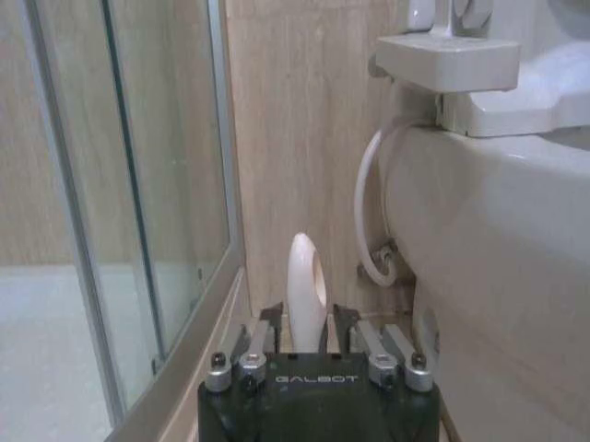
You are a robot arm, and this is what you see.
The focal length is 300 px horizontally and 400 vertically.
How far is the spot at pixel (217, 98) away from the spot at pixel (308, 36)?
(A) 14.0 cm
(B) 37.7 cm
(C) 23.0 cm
C
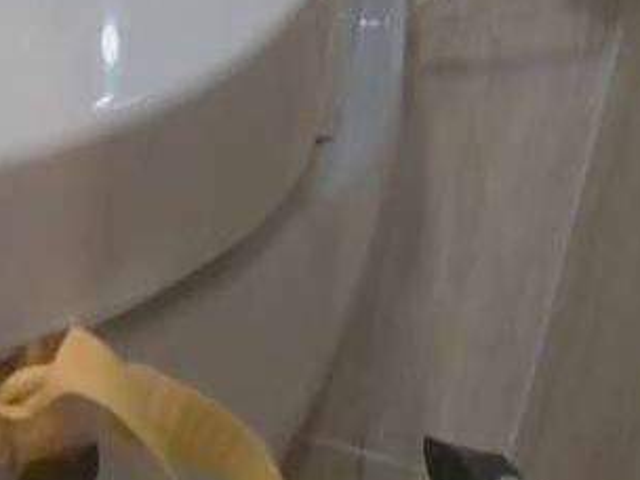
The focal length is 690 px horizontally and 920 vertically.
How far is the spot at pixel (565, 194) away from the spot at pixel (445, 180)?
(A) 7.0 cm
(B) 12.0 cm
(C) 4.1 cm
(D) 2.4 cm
B
